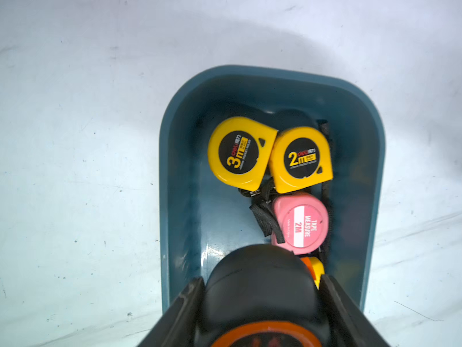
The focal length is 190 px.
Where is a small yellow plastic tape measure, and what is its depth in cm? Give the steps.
Position in the image: (241, 140)
Edge pixels: (228, 184), (249, 119)
Span in pixels = √((249 - 228)² + (184 - 119)²) = 68 px
Physical span ≈ 5.4 cm
Distance = focal length · physical span / span in pixels = 190 · 5.4 / 68 = 15.1 cm
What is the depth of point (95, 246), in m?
0.182
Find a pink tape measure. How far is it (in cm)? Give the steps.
Position in the image: (299, 210)
Edge pixels: (278, 222), (328, 224)
Span in pixels = √((328 - 278)² + (224 - 222)²) = 50 px
Physical span ≈ 4.9 cm
Distance = focal length · physical span / span in pixels = 190 · 4.9 / 50 = 18.6 cm
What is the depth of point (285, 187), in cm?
17.4
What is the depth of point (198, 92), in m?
0.128
